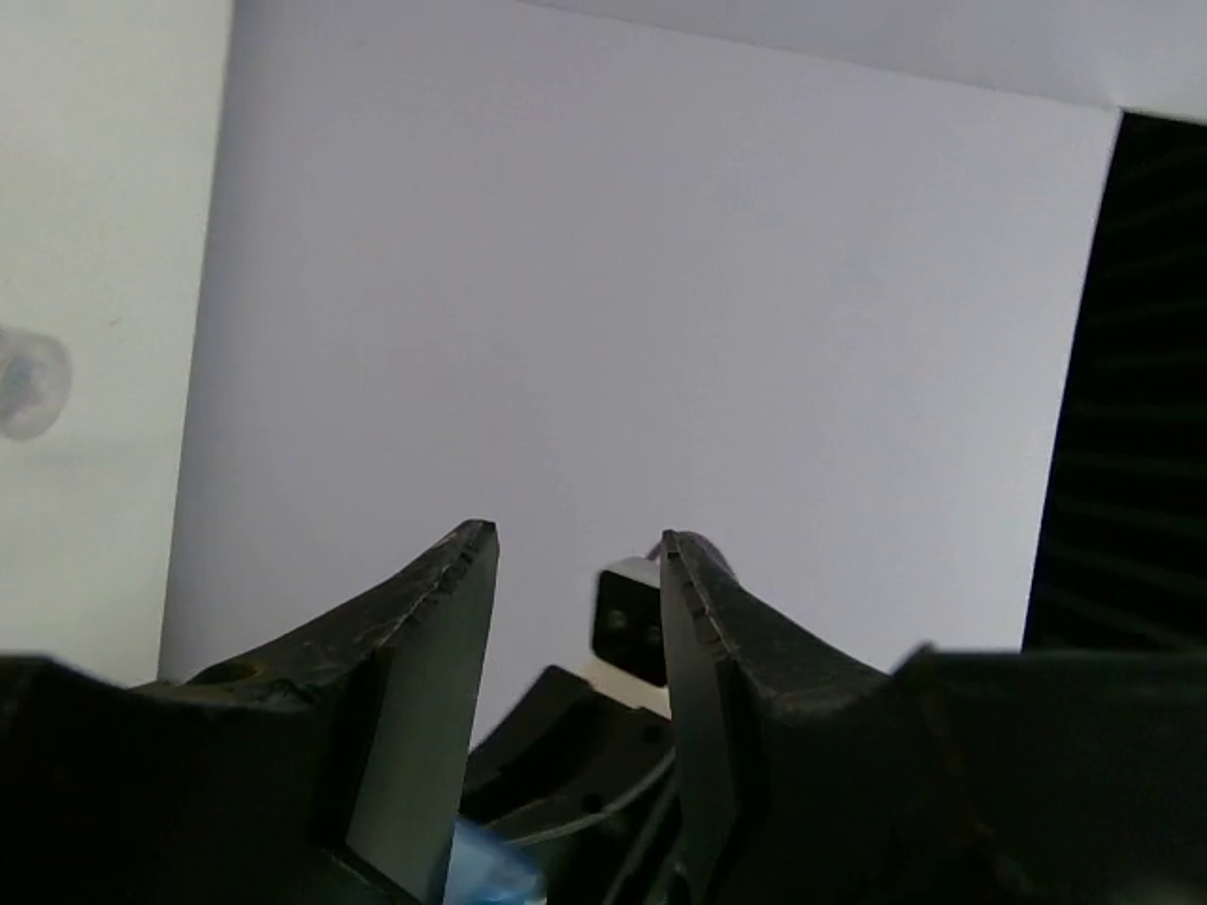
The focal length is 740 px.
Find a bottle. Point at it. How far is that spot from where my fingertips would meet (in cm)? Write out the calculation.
Where the fingertips would meet: at (573, 542), depth ≈ 14.9 cm
Bottle: at (34, 362), depth ≈ 39.2 cm
Ahead = object depth - fingertip depth = 39.2 - 14.9 = 24.3 cm
Right of the fingertips ≈ -29.8 cm
Down from the fingertips ≈ -6.8 cm
Straight-line distance = sqrt(ahead^2 + right^2 + down^2) = sqrt(24.3^2 + (-29.8)^2 + (-6.8)^2) = 39.0 cm
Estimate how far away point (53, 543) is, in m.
0.51
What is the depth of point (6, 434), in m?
0.39
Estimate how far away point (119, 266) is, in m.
0.54
